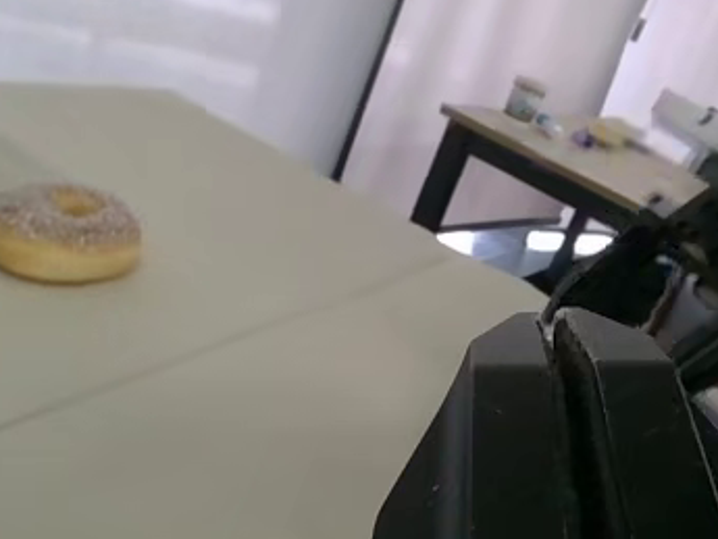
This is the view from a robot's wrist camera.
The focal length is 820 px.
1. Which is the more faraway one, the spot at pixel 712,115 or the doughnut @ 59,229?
the doughnut @ 59,229
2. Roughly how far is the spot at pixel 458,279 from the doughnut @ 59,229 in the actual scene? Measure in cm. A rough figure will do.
34 centimeters
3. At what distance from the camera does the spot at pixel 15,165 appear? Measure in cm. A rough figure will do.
60 centimeters
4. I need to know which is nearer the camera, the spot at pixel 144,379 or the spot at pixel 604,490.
the spot at pixel 604,490
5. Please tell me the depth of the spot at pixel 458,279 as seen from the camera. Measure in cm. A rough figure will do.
70 centimeters
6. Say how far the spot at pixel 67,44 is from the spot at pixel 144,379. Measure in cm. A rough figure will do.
63 centimeters
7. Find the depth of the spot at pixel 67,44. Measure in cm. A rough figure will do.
94 centimeters
